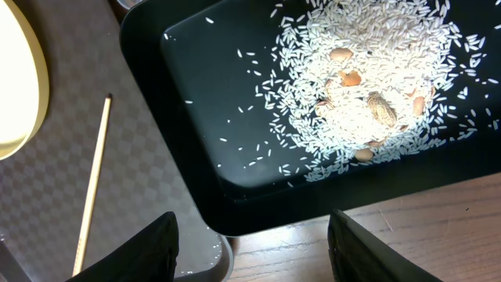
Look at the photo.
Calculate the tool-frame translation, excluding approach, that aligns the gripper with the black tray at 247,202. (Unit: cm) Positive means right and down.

[-0.1, 8.3]

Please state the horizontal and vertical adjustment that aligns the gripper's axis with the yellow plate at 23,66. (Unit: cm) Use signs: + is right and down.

[-21.5, -3.5]

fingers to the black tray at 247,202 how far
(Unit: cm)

14.8

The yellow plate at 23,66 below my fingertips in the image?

no

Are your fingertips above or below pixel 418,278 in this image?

above

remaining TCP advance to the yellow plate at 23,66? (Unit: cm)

17.3

